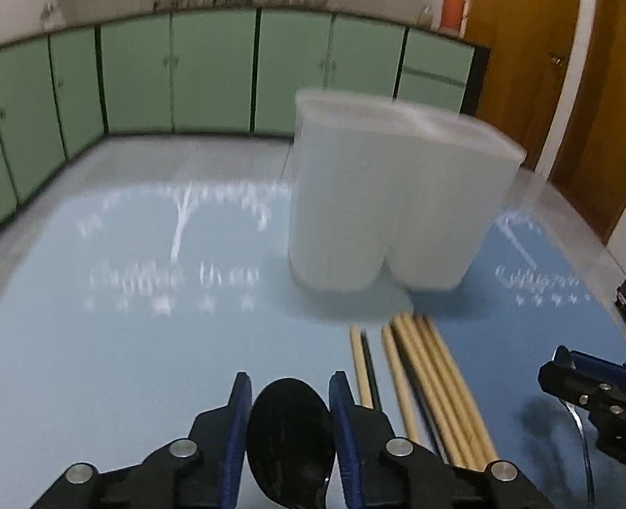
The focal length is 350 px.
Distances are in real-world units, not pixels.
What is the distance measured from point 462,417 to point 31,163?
175.5 cm

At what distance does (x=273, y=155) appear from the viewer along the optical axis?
5.672ft

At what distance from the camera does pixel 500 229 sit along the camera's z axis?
36.4 cm

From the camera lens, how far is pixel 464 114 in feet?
5.608

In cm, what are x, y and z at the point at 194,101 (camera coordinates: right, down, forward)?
(-64.1, -87.1, 174.3)

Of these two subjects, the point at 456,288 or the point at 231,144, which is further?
the point at 231,144

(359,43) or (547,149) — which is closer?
(359,43)

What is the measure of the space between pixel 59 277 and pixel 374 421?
0.838ft

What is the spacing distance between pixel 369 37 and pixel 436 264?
66.53 inches

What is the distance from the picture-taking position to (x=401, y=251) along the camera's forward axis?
25.3 cm

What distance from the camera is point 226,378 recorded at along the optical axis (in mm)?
182

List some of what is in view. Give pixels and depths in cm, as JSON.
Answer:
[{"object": "black spoon", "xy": [290, 443], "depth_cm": 10.4}]

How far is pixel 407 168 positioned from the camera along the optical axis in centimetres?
19.2

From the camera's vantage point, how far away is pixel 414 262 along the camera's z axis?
9.90 inches

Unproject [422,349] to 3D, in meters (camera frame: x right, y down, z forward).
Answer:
(0.071, 0.060, 0.212)

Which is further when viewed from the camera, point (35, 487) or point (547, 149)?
point (547, 149)

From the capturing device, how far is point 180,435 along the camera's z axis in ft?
0.495

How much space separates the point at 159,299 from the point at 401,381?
166 millimetres
